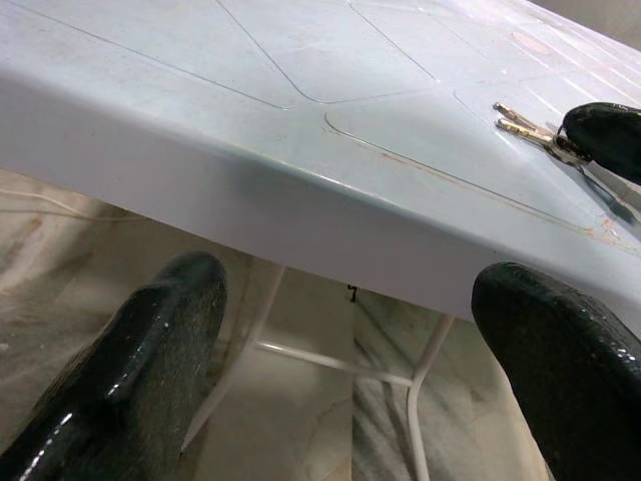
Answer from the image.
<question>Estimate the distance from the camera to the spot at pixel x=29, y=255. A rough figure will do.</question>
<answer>843 millimetres</answer>
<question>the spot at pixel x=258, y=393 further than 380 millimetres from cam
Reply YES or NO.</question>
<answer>YES</answer>
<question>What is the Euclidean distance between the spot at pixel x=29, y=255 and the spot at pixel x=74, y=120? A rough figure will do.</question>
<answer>904 millimetres</answer>
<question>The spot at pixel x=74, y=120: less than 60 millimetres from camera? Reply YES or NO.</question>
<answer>NO</answer>
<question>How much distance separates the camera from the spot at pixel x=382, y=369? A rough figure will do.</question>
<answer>926 millimetres</answer>
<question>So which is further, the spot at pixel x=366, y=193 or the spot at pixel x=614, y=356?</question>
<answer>the spot at pixel x=366, y=193</answer>
